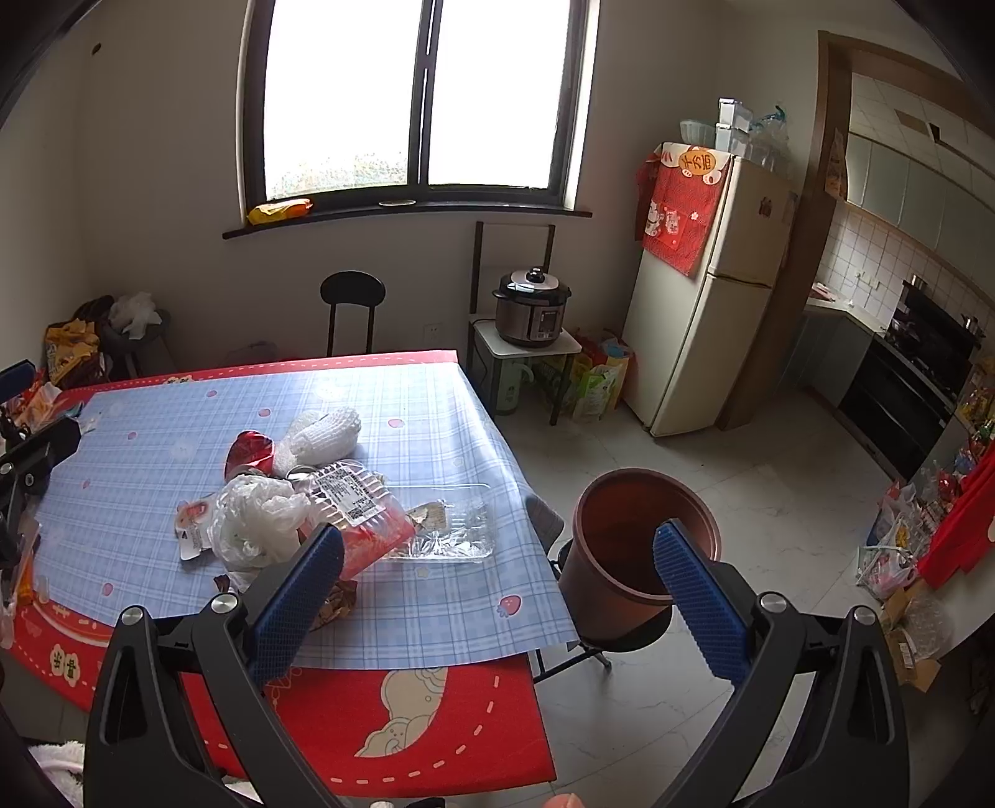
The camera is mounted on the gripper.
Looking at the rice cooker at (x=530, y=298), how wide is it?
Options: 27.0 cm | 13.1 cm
27.0 cm
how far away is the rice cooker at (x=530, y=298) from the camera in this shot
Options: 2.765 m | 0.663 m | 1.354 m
1.354 m
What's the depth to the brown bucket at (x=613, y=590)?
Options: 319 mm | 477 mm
477 mm
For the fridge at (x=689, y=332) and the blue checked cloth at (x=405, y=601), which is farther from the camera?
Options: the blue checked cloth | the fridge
the fridge
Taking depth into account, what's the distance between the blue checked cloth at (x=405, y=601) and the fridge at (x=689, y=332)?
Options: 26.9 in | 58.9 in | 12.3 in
58.9 in
